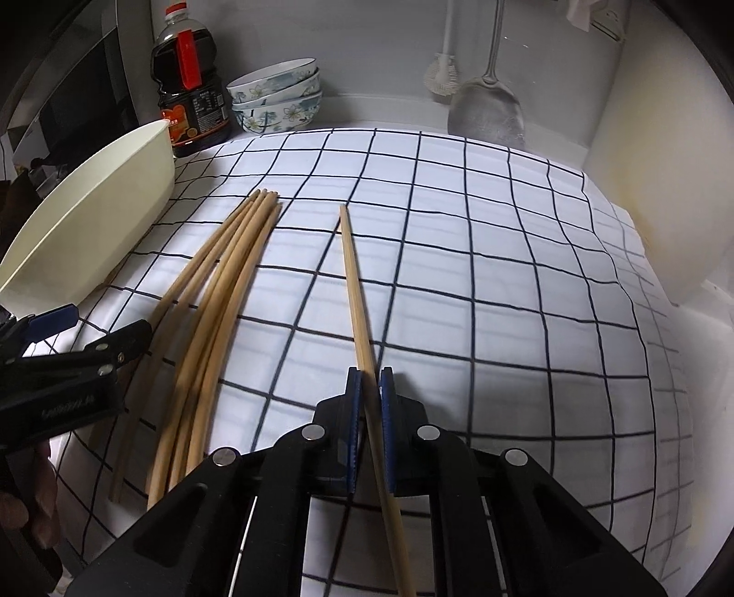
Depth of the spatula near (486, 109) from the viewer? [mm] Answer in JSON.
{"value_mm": 229}

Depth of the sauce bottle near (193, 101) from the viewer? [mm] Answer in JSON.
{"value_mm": 237}

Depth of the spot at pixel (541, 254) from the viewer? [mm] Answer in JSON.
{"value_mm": 178}

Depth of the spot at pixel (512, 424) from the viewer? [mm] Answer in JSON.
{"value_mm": 115}

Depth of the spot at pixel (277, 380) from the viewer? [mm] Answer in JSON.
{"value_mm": 128}

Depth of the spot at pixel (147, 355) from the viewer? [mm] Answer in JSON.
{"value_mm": 130}

